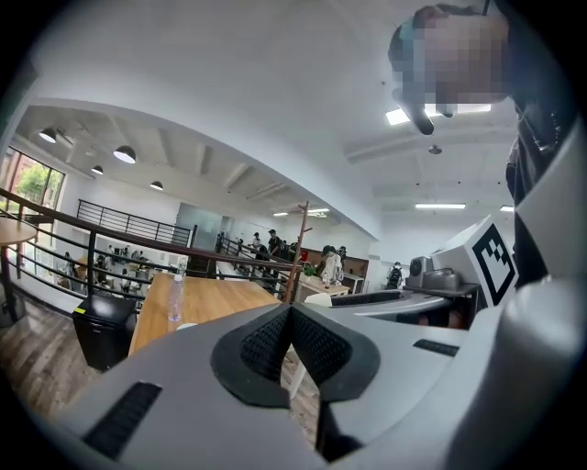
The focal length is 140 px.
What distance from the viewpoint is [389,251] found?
145.03 inches

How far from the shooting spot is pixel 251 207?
6148 mm

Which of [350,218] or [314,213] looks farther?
[314,213]

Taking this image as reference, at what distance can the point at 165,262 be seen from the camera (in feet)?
13.890

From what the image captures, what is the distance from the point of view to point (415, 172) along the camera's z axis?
2202mm

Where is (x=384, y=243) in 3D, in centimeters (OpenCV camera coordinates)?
(288.7, 24.2, 382.6)

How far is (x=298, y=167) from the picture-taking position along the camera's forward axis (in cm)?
175.6

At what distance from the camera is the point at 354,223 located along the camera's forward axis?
2798 mm

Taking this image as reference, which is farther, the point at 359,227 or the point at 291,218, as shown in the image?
the point at 291,218

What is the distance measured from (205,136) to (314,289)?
2226 mm

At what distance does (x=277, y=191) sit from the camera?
5.147 meters

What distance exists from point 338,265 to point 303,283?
2.639ft

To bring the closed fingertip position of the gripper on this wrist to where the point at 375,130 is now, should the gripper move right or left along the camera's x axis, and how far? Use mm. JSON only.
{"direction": "right", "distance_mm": 1377}

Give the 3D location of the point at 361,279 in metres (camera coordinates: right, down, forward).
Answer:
(2.248, 1.398, 4.058)

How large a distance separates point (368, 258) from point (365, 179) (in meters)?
2.450

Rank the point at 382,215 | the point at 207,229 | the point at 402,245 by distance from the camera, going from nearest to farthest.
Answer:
the point at 402,245, the point at 382,215, the point at 207,229

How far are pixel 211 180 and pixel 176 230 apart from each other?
8.208ft

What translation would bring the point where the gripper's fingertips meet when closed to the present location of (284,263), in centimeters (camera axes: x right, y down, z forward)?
(-10.2, 33.3, 177.5)

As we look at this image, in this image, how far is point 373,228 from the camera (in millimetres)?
3443

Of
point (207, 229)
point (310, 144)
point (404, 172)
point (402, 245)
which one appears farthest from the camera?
point (207, 229)

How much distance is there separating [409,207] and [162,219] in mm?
8562

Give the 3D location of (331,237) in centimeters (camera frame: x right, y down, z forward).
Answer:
(152.6, 5.3, 517.3)

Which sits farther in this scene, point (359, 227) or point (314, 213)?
point (314, 213)

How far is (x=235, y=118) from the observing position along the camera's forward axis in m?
1.187

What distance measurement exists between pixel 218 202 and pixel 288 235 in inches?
131.23

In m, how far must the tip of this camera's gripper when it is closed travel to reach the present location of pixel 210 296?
0.996

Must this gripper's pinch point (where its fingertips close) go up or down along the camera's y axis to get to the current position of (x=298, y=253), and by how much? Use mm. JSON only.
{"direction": "down", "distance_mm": 100}
